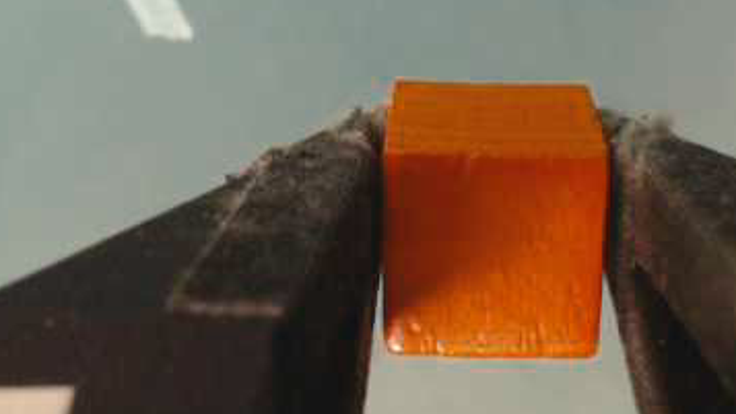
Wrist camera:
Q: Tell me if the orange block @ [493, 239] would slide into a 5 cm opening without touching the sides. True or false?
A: true
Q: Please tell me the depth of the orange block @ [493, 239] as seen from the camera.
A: 12.8 cm from the camera.
